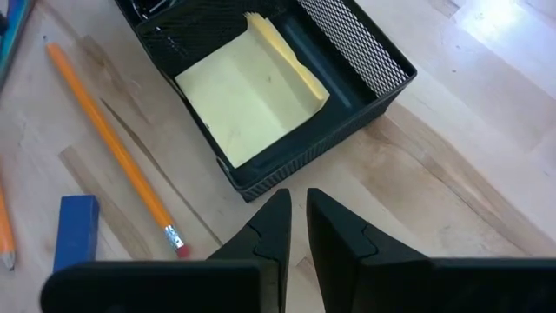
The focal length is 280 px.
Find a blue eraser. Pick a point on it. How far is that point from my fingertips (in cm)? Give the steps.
Where the fingertips would meet: at (304, 204), depth ≈ 10.9 cm
Blue eraser: at (75, 230), depth ≈ 16.4 cm
Forward = object depth - fingertip depth = 16.4 - 10.9 = 5.5 cm
Right of the fingertips ≈ -12.9 cm
Down from the fingertips ≈ 2.5 cm
Distance = sqrt(forward^2 + right^2 + down^2) = sqrt(5.5^2 + (-12.9)^2 + 2.5^2) = 14.2 cm
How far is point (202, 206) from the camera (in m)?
0.172
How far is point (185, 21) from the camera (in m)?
0.160
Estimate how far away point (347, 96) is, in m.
0.183
